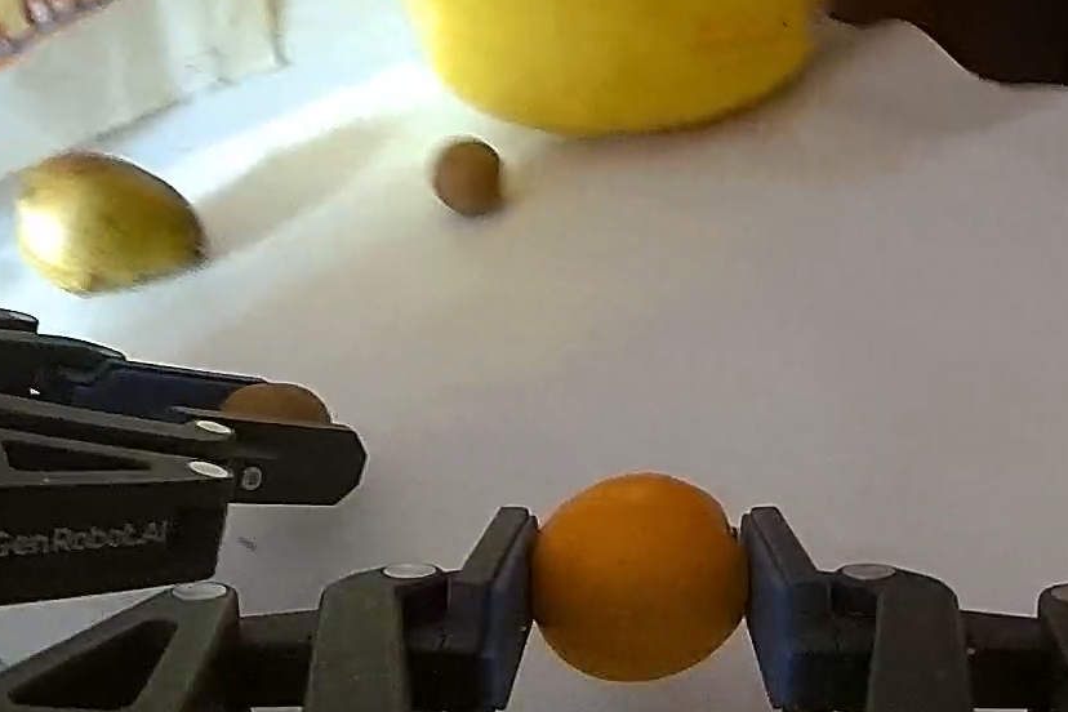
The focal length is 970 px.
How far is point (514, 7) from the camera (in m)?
0.314
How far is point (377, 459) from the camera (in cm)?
24.6
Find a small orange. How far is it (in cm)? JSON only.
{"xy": [639, 579], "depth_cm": 12.5}
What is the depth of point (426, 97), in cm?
43.2
